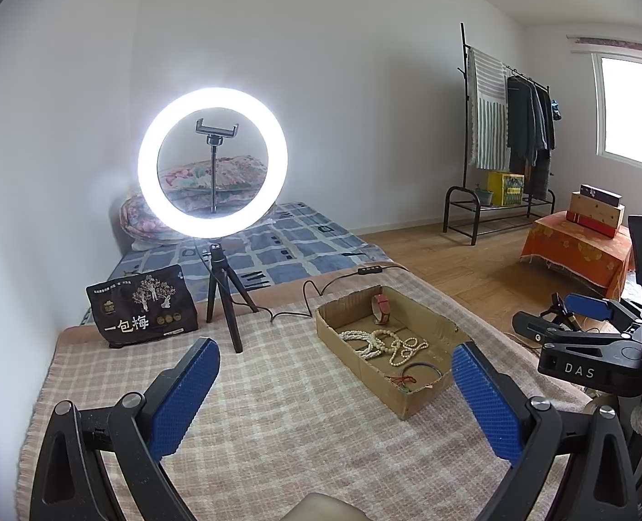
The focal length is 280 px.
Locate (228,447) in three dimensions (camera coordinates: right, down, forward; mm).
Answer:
(-127, 252, 305)

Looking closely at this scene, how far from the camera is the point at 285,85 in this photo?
146.3 cm

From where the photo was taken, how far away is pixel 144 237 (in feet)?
3.42

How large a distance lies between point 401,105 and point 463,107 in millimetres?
677

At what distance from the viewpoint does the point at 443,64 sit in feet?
5.63

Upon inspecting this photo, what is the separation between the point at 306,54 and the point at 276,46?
7.63 inches

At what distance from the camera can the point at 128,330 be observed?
478 millimetres

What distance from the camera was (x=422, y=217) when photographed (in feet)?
7.17

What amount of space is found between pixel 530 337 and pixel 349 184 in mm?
1807

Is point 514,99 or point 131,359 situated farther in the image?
point 514,99

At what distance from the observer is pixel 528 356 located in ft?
1.31

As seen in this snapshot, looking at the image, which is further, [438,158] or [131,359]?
[438,158]

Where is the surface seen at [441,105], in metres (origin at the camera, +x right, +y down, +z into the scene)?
(0.948, -1.245, 1.855)

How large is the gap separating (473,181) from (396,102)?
0.91 m

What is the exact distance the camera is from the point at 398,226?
213.5 cm

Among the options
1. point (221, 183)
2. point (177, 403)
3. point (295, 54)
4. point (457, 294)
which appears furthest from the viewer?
point (295, 54)

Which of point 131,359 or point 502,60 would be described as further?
point 502,60

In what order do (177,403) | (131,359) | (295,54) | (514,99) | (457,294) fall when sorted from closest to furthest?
(177,403) < (131,359) < (457,294) < (295,54) < (514,99)

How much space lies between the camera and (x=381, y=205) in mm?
2018

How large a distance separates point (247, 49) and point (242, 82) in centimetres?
22.4

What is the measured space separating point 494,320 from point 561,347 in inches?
42.64

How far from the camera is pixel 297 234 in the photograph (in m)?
1.16

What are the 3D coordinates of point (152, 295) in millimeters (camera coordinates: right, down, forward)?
(-346, 71, 499)
